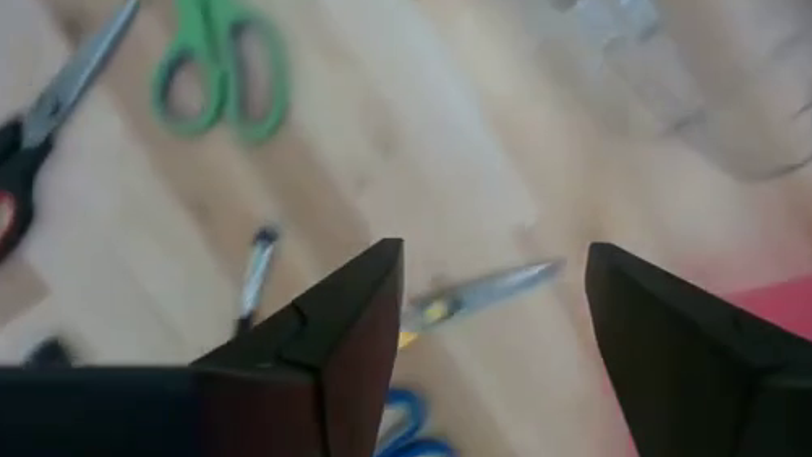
| the green scissors along-axis offset from the gripper tips | 21.5 centimeters |
| TCP centering move for the green scissors | Left 14.3 centimeters and up 3.2 centimeters |
